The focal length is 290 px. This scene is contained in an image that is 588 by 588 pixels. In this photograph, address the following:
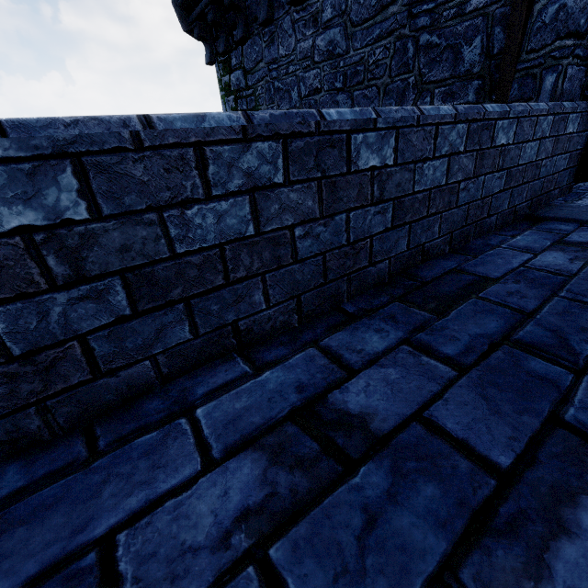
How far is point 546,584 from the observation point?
64 centimetres

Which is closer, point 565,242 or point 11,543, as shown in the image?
point 11,543

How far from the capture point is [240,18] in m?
6.42

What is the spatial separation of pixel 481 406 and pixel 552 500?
307 mm

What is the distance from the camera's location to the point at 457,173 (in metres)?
2.08

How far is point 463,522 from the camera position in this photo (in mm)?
741

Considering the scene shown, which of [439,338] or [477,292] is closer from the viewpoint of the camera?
[439,338]

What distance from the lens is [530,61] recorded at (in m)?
2.91

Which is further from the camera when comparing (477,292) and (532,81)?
(532,81)

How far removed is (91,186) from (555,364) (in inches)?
71.2

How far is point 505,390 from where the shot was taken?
1096mm

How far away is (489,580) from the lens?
65 centimetres

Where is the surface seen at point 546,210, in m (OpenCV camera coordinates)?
(2.62, -0.86, 3.06)

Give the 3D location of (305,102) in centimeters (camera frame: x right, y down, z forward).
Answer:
(23, -379, 582)

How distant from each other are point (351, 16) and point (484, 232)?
4182mm

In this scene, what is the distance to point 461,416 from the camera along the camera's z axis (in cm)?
102

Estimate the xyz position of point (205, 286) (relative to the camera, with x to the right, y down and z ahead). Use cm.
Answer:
(-38, -3, 124)

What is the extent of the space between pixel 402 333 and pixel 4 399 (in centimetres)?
157

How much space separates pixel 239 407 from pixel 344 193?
1145 mm

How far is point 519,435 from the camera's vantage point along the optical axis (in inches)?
36.8

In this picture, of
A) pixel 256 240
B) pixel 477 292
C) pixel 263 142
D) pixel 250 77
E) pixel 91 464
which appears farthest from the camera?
pixel 250 77

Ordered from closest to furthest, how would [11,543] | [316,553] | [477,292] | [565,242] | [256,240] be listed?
[316,553], [11,543], [256,240], [477,292], [565,242]

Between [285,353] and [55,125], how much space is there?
1169 millimetres
